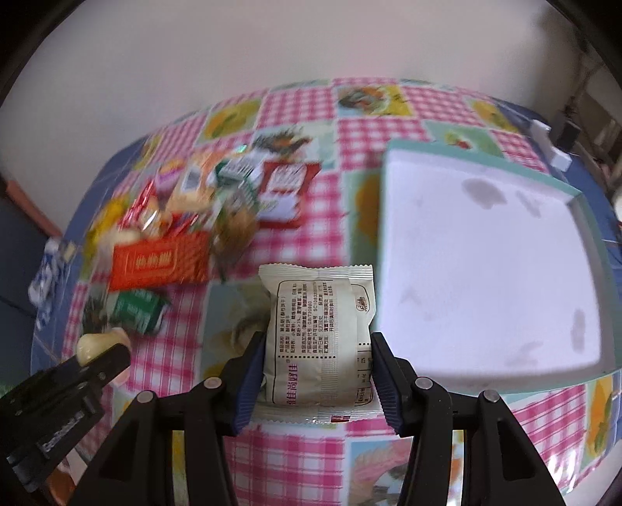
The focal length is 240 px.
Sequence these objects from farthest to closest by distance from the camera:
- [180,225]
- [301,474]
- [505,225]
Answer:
1. [180,225]
2. [505,225]
3. [301,474]

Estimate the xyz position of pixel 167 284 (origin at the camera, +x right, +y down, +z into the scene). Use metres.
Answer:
(-0.165, 0.011, 0.231)

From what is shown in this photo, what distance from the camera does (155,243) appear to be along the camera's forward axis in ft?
0.727

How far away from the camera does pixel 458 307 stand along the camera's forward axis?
167 millimetres

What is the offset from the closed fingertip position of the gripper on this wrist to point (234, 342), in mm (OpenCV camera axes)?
(-70, 22, 62)

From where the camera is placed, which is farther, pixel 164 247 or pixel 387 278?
pixel 164 247

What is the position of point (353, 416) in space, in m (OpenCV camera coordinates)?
(0.019, 0.069, 0.100)

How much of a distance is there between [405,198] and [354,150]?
0.100 metres

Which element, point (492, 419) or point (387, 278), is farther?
point (387, 278)

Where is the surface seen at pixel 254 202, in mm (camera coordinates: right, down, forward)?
(-57, -66, 212)

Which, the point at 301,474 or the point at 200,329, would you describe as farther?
the point at 200,329

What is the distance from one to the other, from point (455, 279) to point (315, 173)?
0.591 ft

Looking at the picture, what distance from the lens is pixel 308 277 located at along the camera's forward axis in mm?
128

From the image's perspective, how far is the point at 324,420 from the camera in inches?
3.91

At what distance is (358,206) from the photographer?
0.226m

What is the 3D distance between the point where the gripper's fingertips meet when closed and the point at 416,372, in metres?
0.086

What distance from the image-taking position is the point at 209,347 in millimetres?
193

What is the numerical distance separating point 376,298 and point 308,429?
11.5 cm

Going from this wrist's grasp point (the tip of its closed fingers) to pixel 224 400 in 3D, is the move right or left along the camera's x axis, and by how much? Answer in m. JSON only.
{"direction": "left", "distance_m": 0.032}

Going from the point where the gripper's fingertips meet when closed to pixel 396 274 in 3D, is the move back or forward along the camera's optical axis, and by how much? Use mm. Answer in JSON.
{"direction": "forward", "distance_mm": 60}

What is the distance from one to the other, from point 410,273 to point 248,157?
22.2 centimetres

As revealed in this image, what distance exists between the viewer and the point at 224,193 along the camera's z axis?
10.78 inches

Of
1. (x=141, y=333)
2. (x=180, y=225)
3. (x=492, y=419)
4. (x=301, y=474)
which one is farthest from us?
(x=180, y=225)

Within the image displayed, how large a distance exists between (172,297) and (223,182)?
152 mm

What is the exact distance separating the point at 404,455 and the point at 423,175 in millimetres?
266

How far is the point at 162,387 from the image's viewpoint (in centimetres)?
18.2

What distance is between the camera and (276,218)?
0.224 meters
